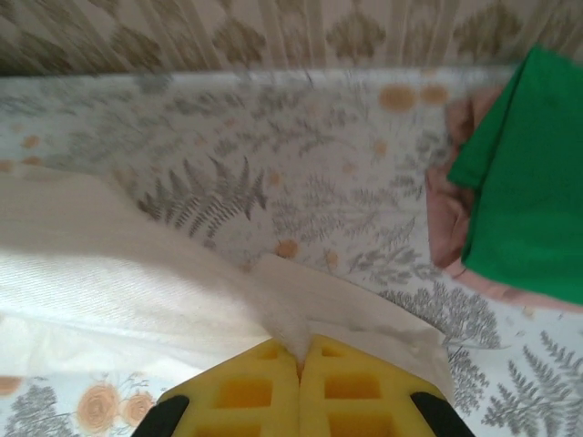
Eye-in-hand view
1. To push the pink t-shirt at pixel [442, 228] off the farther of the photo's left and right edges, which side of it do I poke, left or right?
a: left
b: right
b
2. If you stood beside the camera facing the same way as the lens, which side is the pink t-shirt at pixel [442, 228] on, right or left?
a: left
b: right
b
